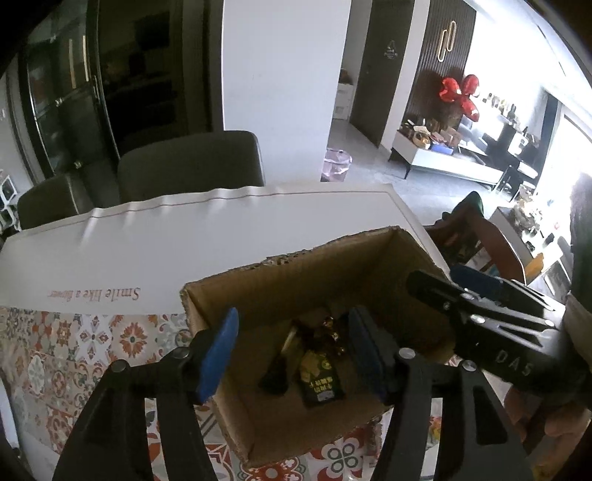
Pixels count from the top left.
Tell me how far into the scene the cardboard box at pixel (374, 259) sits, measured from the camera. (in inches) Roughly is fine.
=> about 10 inches
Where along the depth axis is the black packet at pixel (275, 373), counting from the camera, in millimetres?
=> about 246 millimetres
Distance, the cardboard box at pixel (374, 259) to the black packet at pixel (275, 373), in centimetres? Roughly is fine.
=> about 18 centimetres
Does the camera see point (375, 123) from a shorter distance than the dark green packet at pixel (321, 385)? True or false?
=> false
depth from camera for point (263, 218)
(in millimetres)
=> about 438 millimetres
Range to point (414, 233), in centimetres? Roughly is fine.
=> about 45 centimetres
